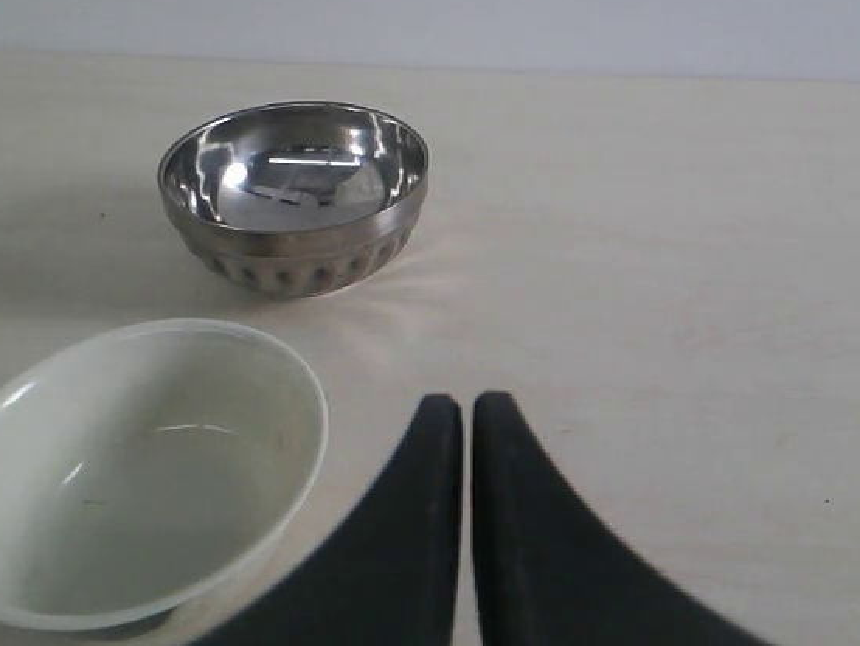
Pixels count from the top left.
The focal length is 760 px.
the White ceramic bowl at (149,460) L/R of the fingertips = left
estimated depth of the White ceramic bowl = 31 centimetres
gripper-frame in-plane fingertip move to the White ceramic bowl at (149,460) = left 13 centimetres, then down 12 centimetres
